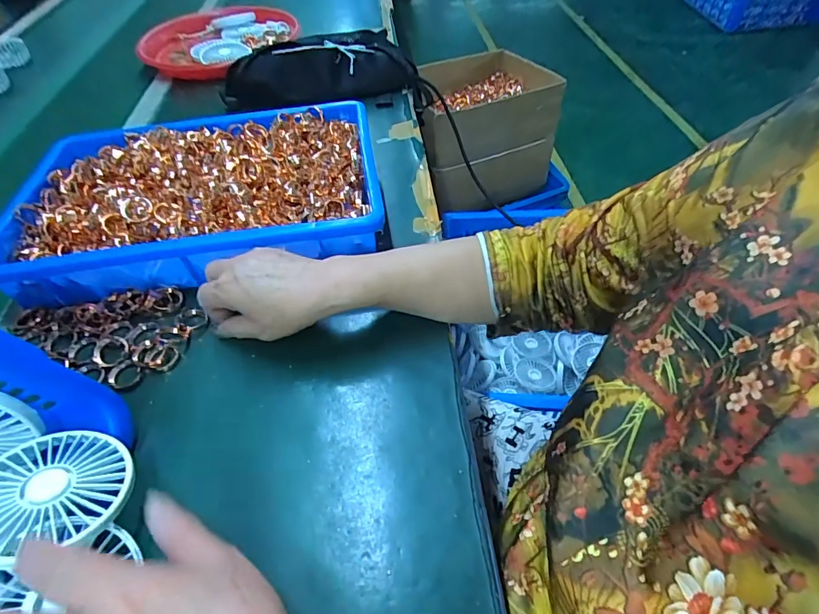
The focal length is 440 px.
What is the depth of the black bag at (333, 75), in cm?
64.9
